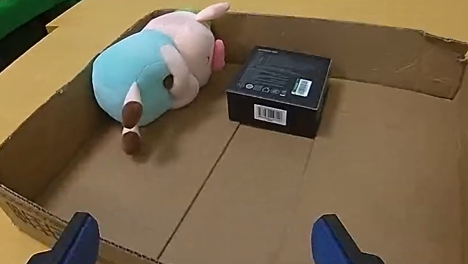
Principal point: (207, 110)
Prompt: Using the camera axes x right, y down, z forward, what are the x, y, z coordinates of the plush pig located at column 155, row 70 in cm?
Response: (-5.2, -5.5, 37.6)

